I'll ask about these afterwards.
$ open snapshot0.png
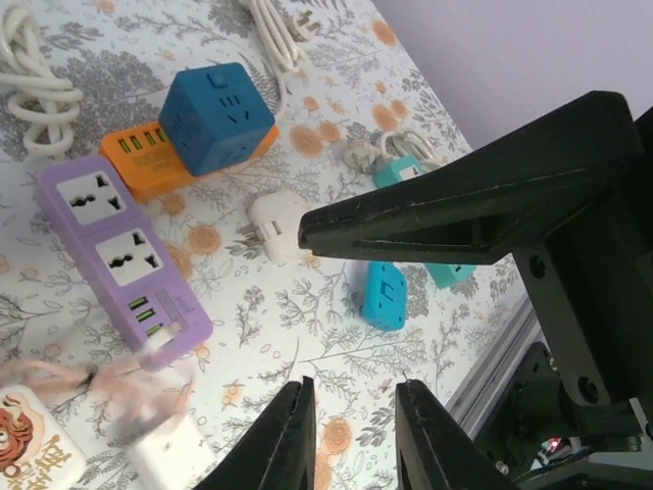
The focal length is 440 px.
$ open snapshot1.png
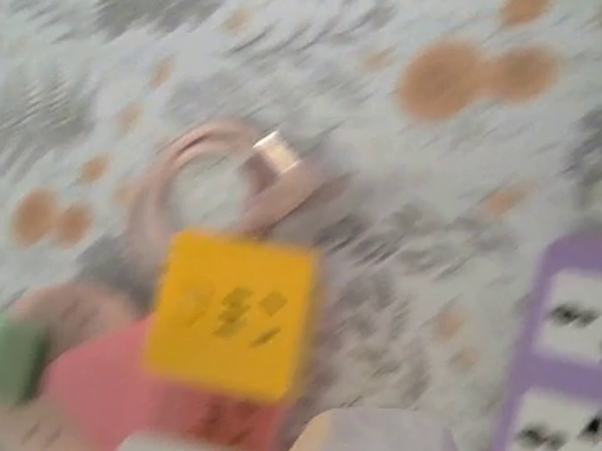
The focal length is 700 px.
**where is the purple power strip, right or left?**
Right

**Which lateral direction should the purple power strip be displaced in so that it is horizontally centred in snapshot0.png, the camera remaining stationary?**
Right

